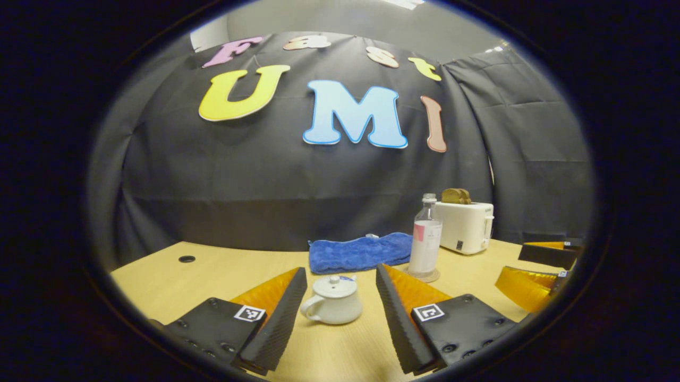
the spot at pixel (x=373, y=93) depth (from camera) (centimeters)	55.5
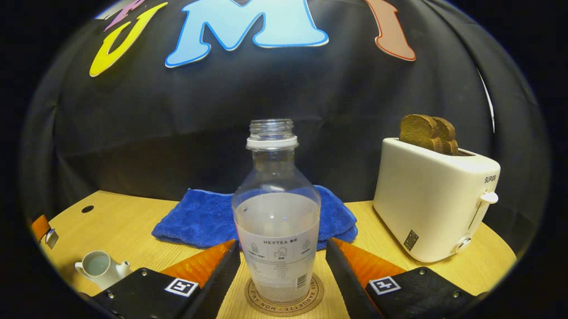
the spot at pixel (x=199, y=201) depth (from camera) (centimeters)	30.1
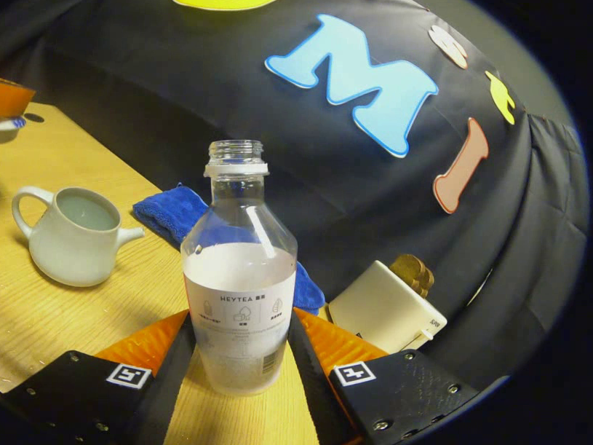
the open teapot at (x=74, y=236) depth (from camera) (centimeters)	9.2
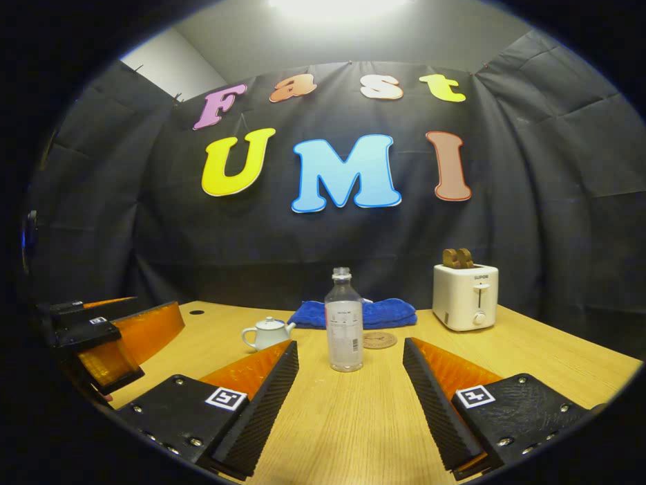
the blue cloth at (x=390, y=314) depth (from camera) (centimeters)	50.2
